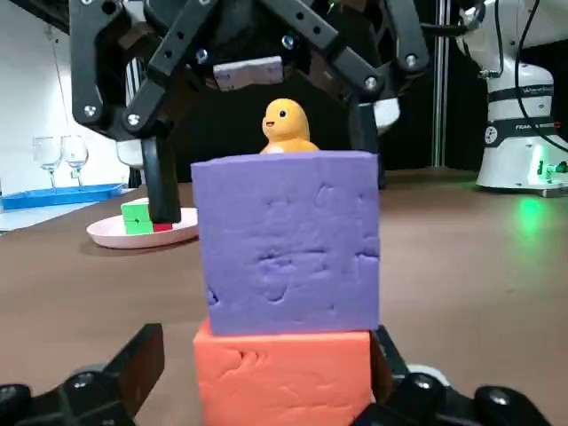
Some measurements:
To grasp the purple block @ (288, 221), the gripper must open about 5.8 cm.
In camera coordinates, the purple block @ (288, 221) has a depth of 11.1 cm.
